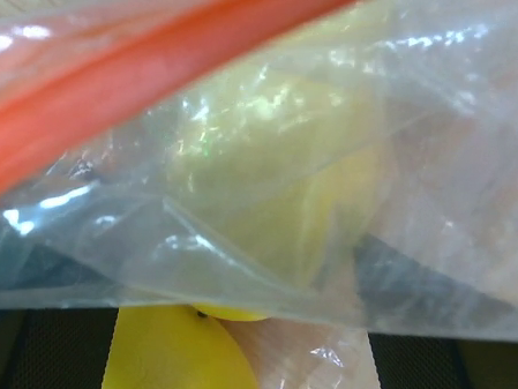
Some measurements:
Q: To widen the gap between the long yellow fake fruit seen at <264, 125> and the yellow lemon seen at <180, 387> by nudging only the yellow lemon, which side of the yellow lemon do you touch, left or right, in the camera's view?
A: Right.
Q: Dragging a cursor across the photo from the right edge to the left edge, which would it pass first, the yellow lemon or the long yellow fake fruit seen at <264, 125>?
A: The long yellow fake fruit.
